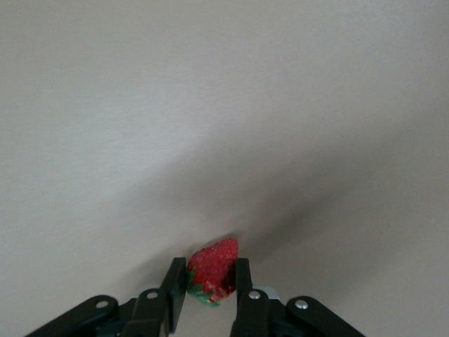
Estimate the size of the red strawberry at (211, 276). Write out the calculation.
Actual size: about 3.2 cm
Edges: (211, 305), (213, 245)
Size in the image = sqrt((213 - 211)^2 + (305 - 245)^2) = 60 px
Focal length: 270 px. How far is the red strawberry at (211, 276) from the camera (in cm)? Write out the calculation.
Depth = focal length * actual size / size in the image = 270 * 3.2 / 60 = 14.4 cm
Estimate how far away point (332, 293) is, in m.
0.185
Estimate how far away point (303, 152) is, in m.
0.178
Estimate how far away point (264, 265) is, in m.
0.180
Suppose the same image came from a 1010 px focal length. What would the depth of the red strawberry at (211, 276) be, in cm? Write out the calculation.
Depth = focal length * actual size / size in the image = 1010 * 3.2 / 60 = 53.9 cm
